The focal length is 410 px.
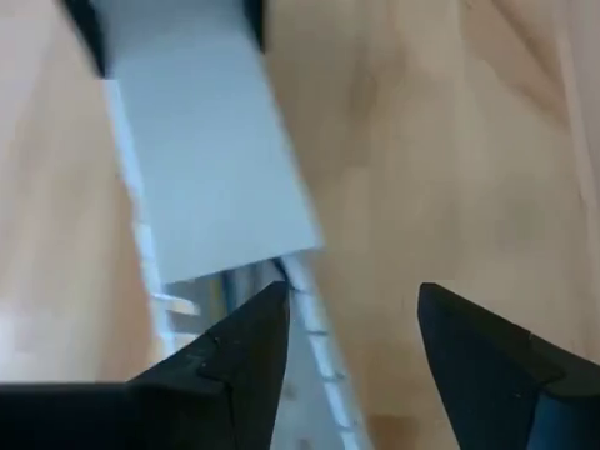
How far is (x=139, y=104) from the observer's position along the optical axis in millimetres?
134

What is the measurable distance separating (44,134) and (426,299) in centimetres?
21.9

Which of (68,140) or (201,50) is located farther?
(68,140)

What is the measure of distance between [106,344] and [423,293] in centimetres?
14.9

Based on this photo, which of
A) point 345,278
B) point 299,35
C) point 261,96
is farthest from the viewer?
point 299,35

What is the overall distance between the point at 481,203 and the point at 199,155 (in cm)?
12.5

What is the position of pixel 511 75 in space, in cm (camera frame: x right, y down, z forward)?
(10.4, -7.4, 19.4)

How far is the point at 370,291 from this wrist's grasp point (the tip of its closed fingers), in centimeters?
6.9

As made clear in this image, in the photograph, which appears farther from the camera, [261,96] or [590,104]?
[590,104]

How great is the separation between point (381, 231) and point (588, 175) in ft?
0.318

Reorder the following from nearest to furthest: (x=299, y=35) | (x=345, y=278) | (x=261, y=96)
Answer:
(x=261, y=96) → (x=345, y=278) → (x=299, y=35)

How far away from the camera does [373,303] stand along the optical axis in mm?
174

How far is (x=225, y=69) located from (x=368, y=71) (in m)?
0.091

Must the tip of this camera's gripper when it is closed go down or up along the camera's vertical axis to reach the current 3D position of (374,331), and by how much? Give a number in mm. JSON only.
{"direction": "down", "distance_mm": 25}

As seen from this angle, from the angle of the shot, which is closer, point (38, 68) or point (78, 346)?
point (78, 346)

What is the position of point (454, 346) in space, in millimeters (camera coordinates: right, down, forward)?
(32, 26, 83)

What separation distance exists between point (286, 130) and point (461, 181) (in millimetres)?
88

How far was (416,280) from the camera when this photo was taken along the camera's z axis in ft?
0.572

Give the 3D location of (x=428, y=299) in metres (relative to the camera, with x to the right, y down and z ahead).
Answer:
(0.031, 0.018, 0.097)

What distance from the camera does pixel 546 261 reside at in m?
0.169

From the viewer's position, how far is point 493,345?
0.224 ft

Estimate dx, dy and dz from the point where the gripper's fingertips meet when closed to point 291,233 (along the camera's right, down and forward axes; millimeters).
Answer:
(-18, -18, 18)

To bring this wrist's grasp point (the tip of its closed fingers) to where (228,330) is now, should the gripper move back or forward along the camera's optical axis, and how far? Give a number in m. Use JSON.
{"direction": "back", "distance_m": 0.033}

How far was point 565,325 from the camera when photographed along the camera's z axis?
161mm

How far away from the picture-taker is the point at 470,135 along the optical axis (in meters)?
0.189

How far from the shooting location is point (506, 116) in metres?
0.189

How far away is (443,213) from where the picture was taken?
7.11 inches
